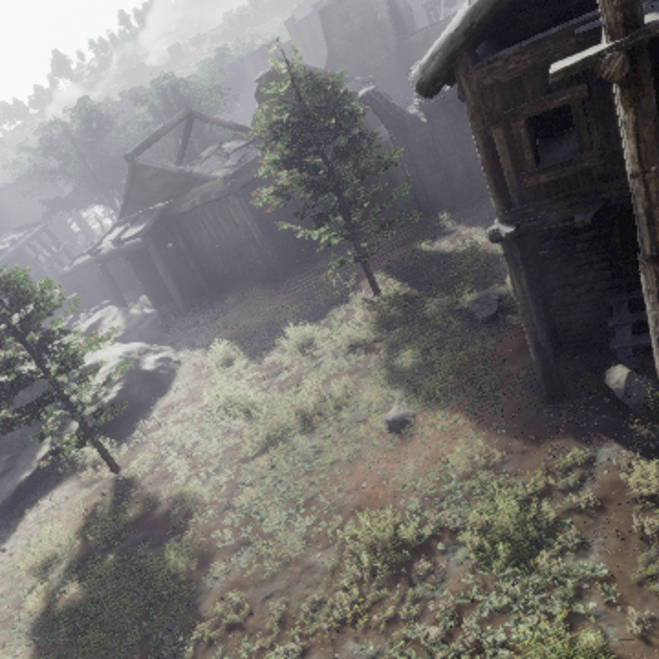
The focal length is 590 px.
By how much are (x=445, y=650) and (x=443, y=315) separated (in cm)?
1131

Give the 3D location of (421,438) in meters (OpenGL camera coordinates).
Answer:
(2.22, -2.66, -14.11)

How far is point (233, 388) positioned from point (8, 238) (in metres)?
38.8

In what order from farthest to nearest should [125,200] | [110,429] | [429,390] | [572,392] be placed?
[125,200] → [110,429] → [429,390] → [572,392]

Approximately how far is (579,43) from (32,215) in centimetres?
6653

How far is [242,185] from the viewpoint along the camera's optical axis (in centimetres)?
2772

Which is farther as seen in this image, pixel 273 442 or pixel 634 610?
pixel 273 442

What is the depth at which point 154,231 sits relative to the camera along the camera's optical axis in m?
31.1

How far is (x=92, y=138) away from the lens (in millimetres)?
52416

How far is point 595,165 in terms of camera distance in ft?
34.1

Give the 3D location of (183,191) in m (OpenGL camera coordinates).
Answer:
(-7.14, 6.67, -28.84)

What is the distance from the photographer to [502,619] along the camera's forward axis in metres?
9.25

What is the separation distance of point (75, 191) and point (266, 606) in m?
50.5

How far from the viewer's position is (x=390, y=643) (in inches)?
377

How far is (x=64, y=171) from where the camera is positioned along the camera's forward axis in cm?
5257

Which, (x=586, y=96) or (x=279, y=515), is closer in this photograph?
(x=586, y=96)

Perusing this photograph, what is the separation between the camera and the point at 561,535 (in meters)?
10.1

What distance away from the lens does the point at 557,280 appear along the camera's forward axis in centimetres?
1417

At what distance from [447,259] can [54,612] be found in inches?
667

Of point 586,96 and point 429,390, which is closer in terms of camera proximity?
point 586,96

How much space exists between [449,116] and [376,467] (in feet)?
58.9

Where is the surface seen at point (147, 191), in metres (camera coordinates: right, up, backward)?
(-9.28, 6.94, -29.92)

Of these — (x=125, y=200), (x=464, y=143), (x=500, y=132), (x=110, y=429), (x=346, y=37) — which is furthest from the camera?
(x=346, y=37)
